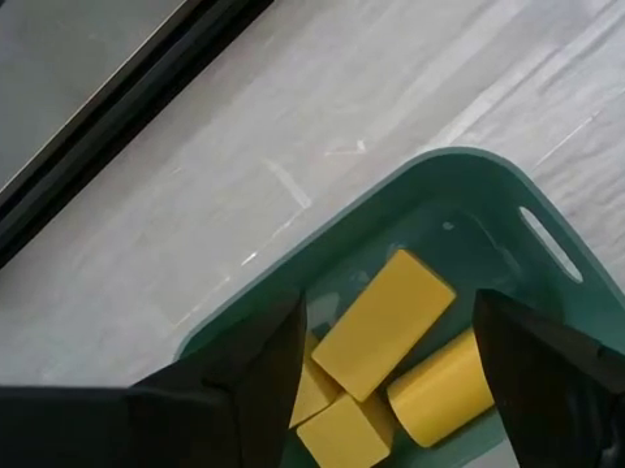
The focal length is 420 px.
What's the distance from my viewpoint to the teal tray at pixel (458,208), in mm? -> 194 mm.
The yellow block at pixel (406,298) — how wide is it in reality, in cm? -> 2.9 cm.
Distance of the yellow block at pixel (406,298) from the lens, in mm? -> 171 mm.
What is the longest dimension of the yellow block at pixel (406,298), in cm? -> 6.1 cm.
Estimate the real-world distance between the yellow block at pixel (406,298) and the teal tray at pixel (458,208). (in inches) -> 2.1 in.
